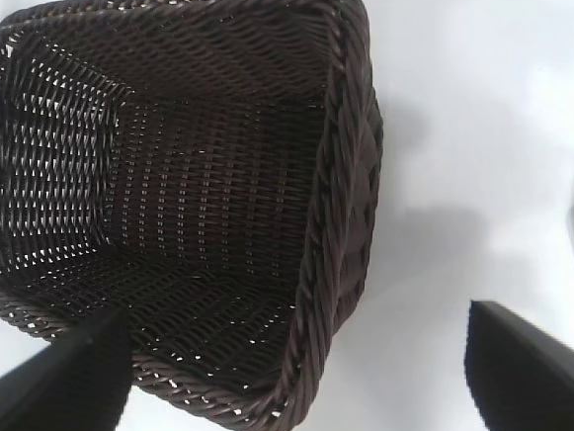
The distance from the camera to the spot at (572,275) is 23.6 cm.
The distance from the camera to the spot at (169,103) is 37.4 cm.
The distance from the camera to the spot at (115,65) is 34.1 cm.
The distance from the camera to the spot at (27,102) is 36.0 cm.
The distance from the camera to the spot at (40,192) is 37.4 cm.
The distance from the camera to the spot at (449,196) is 26.8 cm.
